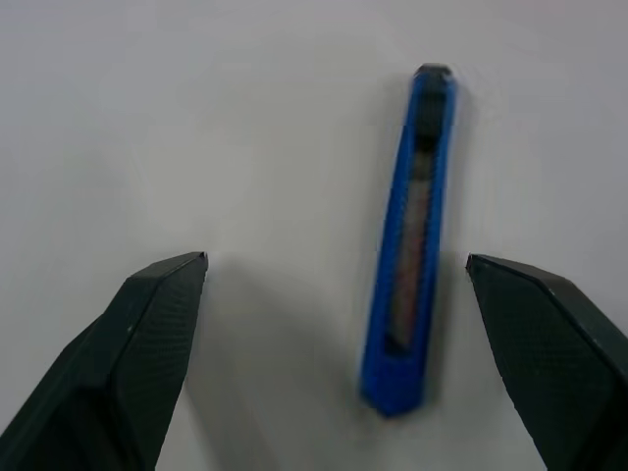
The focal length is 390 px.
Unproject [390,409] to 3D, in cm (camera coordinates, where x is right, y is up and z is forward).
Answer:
(1.7, -3.8, 8.4)

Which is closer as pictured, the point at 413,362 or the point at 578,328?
the point at 578,328

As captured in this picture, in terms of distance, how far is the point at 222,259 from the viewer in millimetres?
107

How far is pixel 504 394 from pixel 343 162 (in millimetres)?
74

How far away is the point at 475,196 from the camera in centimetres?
10.7

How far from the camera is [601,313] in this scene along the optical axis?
0.065m

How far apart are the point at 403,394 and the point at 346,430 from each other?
1.6cm

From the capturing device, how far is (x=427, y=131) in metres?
0.118

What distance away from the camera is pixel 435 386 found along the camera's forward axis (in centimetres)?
9.1

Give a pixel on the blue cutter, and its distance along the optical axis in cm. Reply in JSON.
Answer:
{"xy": [410, 245], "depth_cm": 10.3}

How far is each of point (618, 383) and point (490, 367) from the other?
0.124 feet

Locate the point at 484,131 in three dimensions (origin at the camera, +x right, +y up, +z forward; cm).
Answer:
(5.3, 3.2, 11.9)

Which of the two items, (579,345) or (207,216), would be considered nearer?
(579,345)

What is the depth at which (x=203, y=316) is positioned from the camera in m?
0.100

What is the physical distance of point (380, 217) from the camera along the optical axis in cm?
10.7

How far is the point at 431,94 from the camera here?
123 mm

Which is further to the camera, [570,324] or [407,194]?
[407,194]
